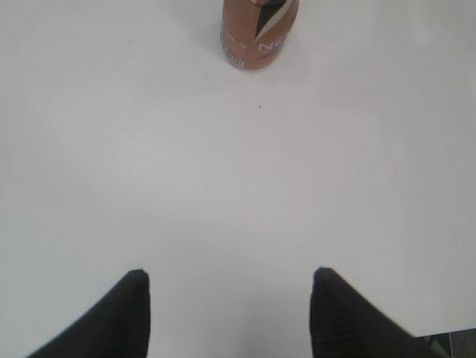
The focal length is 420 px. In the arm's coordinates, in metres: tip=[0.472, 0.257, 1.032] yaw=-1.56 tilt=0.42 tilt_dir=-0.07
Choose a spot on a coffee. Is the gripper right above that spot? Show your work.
Coffee: pixel (259, 32)
Spot straight below the gripper: (215, 237)
Error right in the picture ≈ 0.028 m
Error up in the picture ≈ 0.156 m
Picture right, in the arm's axes = (cos(yaw), sin(yaw)) = (cos(-1.56), sin(-1.56)) = (0.011, -1.000)
Picture up, in the arm's axes = (-sin(yaw), cos(yaw)) = (1.000, 0.011)
Move = error right × picture right + error up × picture up = 0.028 × (0.011, -1.000) + 0.156 × (1.000, 0.011) = (0.156, -0.026) m
Goal = tip + move = (0.472, 0.257) + (0.156, -0.026) = (0.628, 0.231) m
Distance to move = √(0.156² + (-0.026)²) = 0.158 m
Lined up (within 0.02 m)? 0.158 ≥ 0.02, so no
